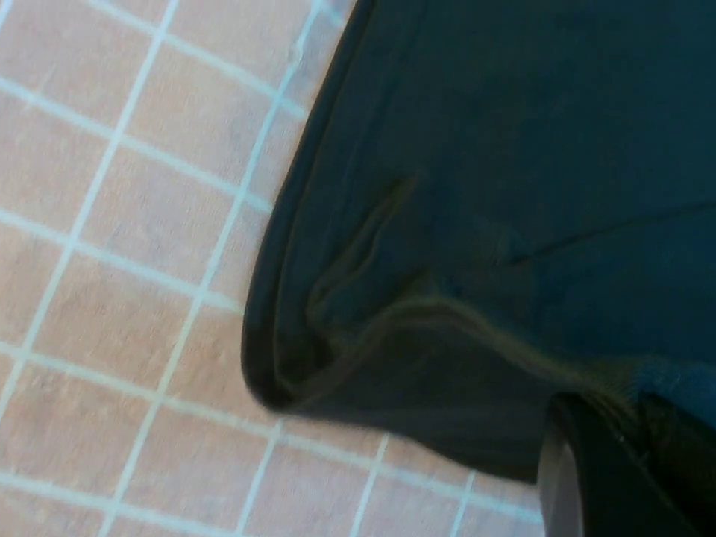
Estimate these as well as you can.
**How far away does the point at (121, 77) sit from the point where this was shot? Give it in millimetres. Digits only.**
235

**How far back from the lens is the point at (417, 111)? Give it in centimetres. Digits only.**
28.0

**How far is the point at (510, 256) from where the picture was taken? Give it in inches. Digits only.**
11.7

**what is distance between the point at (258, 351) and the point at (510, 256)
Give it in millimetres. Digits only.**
119

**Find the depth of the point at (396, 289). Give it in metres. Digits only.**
0.272

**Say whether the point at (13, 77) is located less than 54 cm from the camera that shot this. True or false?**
True.

